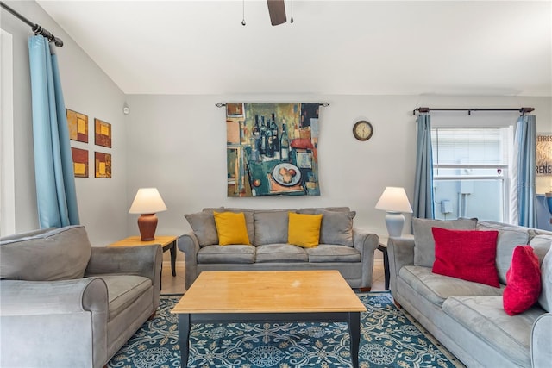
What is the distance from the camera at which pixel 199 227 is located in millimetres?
3256

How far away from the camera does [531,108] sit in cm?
389

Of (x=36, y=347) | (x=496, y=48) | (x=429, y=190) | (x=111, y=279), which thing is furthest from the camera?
(x=429, y=190)

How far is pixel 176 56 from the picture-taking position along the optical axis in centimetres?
317

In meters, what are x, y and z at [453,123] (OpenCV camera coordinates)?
(2.60, -0.89, 4.04)

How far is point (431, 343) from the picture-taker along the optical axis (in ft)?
6.69

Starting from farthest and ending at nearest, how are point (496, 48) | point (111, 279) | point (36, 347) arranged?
point (496, 48) → point (111, 279) → point (36, 347)

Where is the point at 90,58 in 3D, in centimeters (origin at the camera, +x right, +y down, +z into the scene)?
(-207, -140, 306)

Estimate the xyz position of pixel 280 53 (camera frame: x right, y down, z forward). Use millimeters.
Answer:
(54, -1493, 3135)

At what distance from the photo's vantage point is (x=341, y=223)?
335cm

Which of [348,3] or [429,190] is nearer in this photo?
[348,3]

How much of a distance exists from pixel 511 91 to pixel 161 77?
4.88 meters

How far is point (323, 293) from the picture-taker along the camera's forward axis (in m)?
1.93

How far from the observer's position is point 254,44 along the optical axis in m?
3.01

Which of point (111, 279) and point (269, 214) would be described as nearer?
point (111, 279)

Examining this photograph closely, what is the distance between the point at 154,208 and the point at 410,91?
3790mm

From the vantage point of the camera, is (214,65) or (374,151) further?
(374,151)

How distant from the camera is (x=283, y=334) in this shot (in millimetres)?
2164

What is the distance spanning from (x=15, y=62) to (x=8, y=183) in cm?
92

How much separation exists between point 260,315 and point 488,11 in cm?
336

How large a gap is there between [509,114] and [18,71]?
5.75 m

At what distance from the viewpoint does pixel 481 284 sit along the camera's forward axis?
205 centimetres

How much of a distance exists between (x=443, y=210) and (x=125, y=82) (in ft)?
15.8
